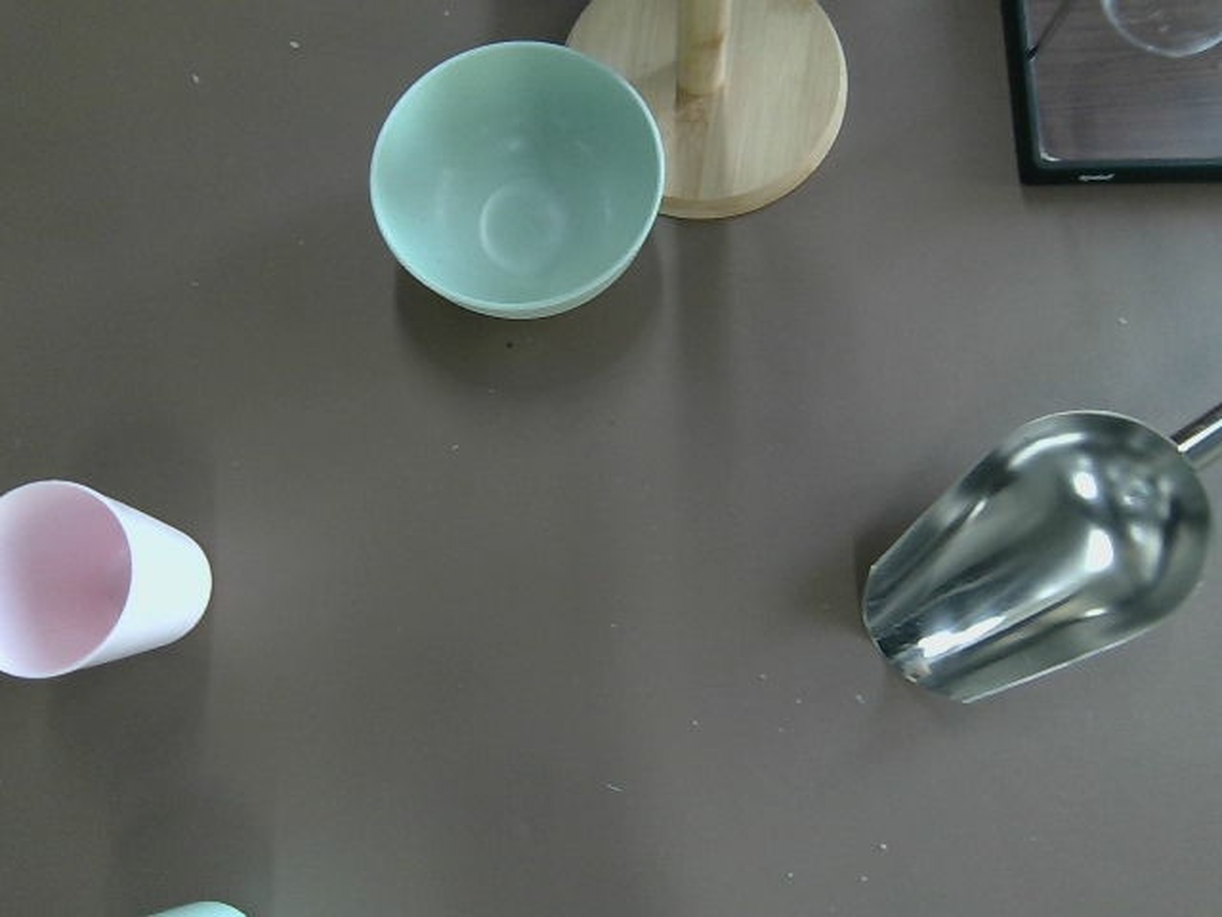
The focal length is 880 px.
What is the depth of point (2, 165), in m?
0.480
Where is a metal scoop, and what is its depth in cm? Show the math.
Pixel: (1066, 543)
Opposite edges: (1010, 434), (1097, 650)
Span in pixels = sqrt((1097 - 1010)^2 + (650 - 434)^2) = 233 px
True span: about 10.0 cm
Distance from the camera = focal length * true span / span in pixels = 880 * 10.0 / 233 = 37.8 cm
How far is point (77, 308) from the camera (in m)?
0.461
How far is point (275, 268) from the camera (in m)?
0.460
